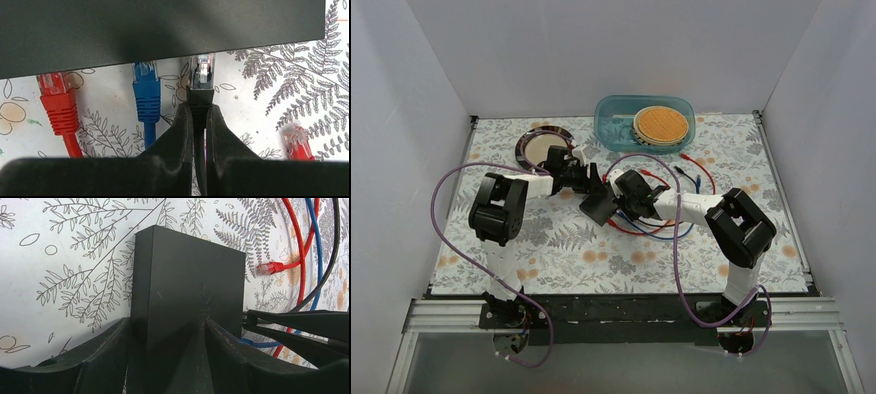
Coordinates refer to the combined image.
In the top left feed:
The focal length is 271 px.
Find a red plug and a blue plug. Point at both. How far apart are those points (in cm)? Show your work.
Red plug: at (55, 98), depth ≈ 13.0 cm
Blue plug: at (146, 91), depth ≈ 13.7 cm
Gap in the image plane ≈ 4.3 cm
Depth gap = 13.7 - 13.0 = 0.7 cm
Distance = sqrt(gap in the image plane^2 + depth gap^2) = sqrt(4.3^2 + 0.7^2) = 4.4 cm
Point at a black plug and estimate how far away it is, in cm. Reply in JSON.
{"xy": [202, 74], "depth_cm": 13.6}
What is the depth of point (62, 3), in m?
0.108
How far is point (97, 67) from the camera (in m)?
0.117
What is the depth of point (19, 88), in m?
0.138
